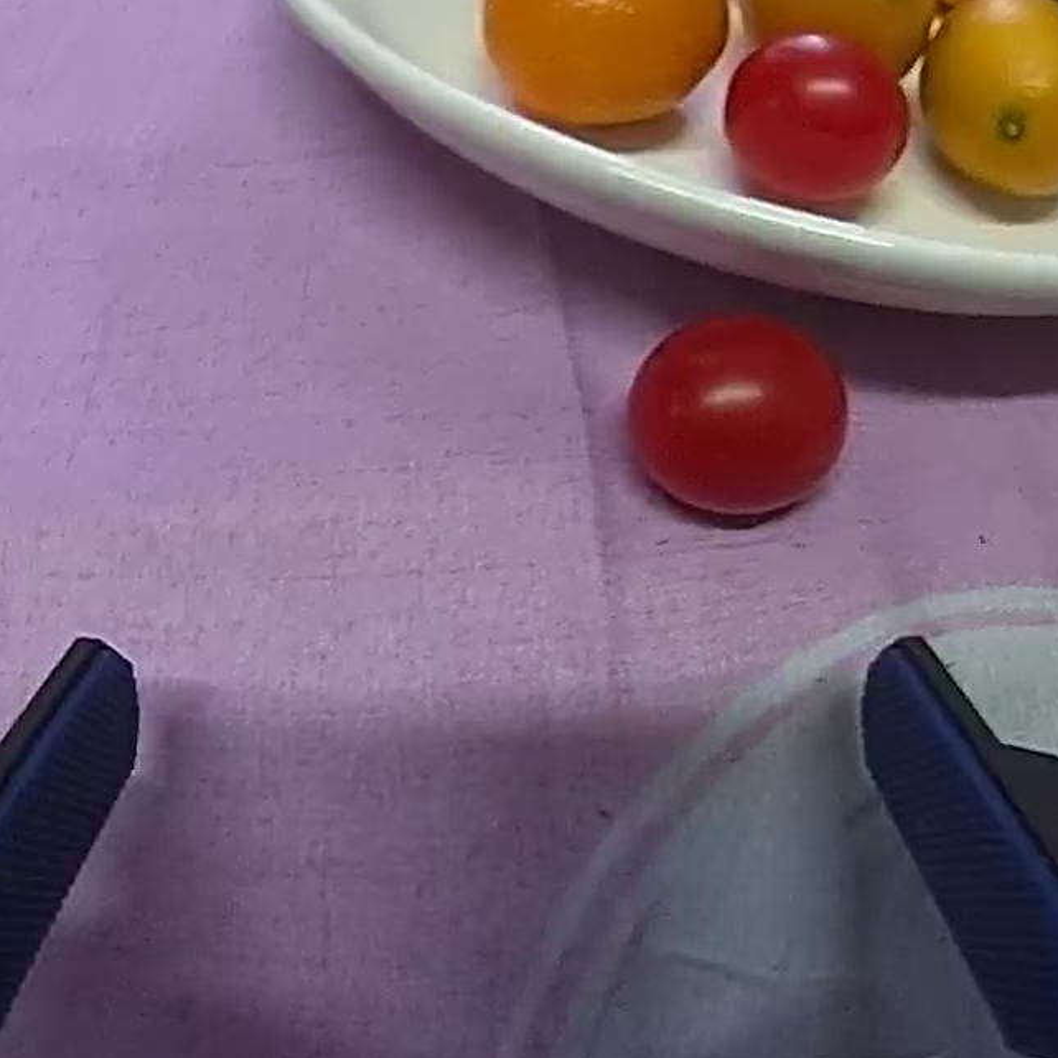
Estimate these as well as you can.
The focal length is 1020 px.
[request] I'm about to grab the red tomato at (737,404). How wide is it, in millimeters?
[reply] 30 mm.
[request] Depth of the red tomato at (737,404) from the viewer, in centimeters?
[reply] 13.0 cm.
